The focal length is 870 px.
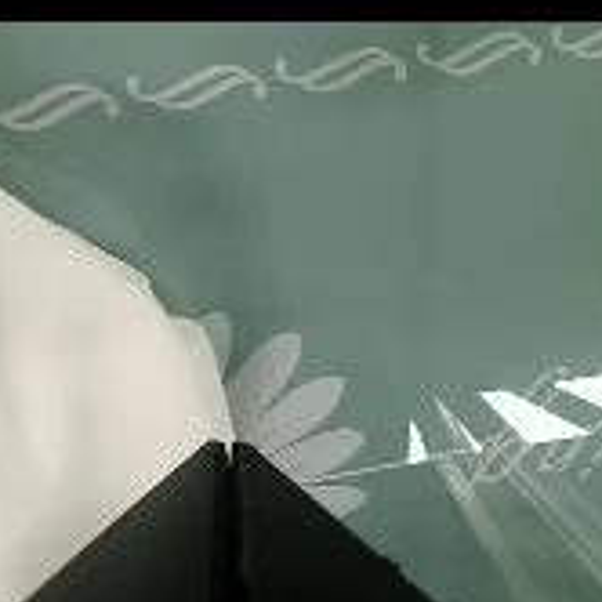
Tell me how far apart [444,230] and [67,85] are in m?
0.103

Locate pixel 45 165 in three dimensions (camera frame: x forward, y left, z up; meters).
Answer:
(0.204, 0.060, 0.032)

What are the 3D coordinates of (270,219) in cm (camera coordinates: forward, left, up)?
(22.3, 0.8, 2.1)

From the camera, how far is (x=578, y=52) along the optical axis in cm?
22.6

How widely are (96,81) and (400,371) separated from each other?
115mm

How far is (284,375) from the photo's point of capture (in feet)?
0.792

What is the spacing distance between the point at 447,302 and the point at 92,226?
9.9cm

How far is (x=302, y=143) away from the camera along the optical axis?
0.712 ft

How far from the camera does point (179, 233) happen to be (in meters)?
0.218

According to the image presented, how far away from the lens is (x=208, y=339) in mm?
231

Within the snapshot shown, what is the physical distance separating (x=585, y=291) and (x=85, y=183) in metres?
0.144

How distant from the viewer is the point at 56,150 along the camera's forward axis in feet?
0.667

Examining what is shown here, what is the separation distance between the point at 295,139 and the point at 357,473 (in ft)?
0.339

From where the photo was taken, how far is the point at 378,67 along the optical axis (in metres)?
0.215

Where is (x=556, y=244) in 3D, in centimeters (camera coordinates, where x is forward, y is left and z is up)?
(24.6, -7.0, 1.5)

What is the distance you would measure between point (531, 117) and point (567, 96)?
11mm

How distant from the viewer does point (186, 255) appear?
221mm

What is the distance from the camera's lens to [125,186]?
0.691ft
